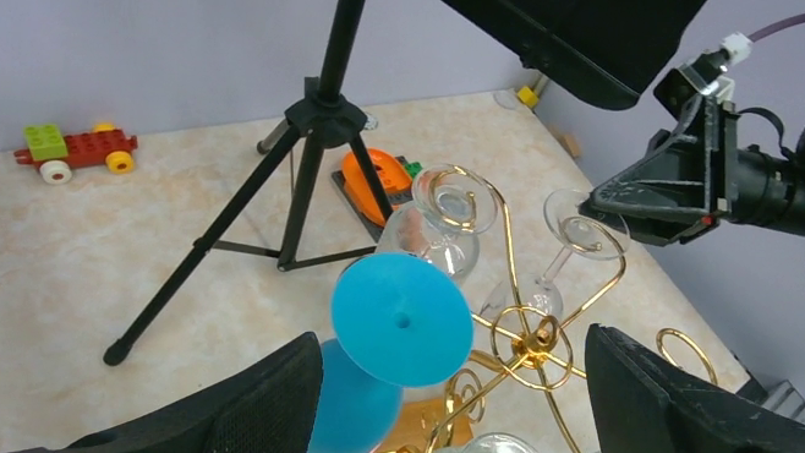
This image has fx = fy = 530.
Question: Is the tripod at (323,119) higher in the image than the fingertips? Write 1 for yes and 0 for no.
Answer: 1.

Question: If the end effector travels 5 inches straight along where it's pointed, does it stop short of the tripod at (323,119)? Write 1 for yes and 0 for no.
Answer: 1

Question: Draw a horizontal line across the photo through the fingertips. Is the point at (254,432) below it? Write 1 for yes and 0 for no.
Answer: 1.

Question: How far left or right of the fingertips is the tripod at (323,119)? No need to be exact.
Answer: From here, 11 centimeters to the left.

